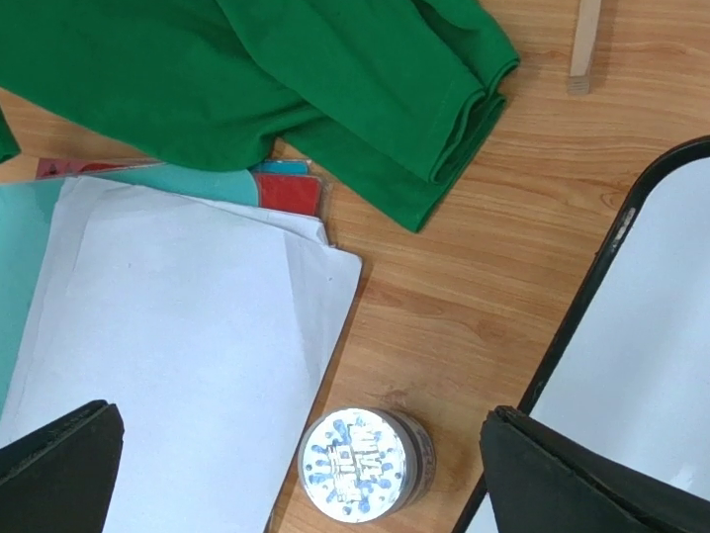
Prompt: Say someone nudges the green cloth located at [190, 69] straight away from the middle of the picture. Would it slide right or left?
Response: left

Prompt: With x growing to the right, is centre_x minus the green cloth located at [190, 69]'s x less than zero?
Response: no

